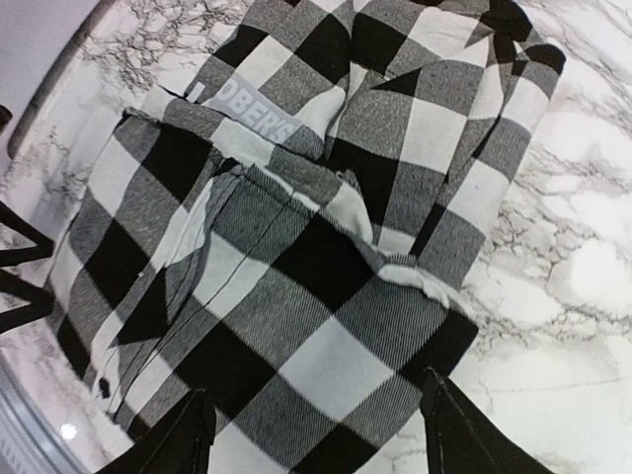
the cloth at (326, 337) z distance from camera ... 15.2 centimeters.
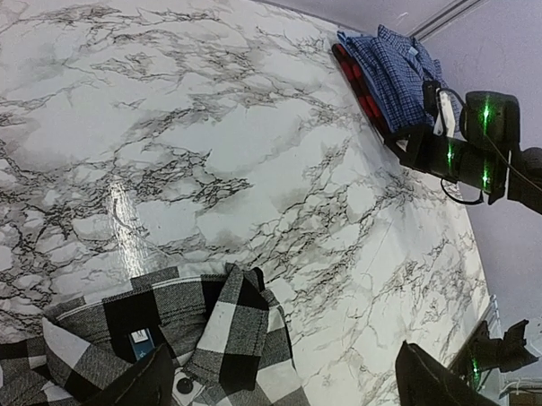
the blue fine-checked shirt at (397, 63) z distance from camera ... 43.7 centimeters.
